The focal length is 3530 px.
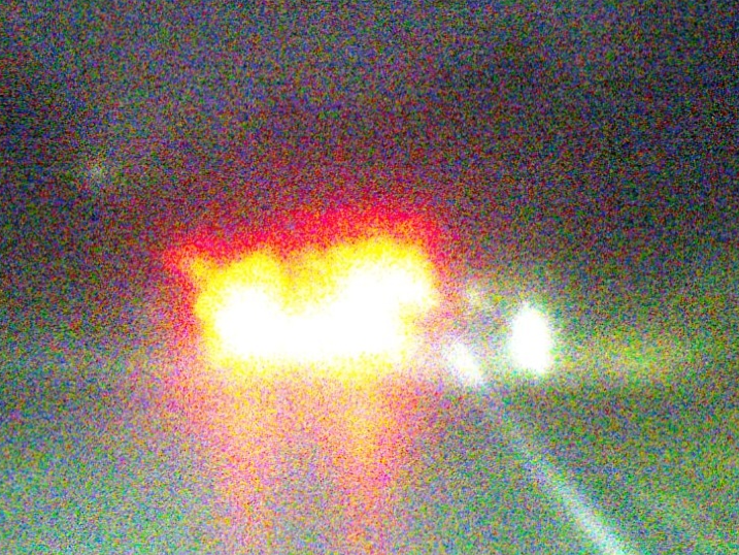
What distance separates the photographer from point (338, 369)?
40188 mm

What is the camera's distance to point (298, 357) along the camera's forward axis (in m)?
40.2

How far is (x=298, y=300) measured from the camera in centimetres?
4025

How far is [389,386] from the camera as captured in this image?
4013cm
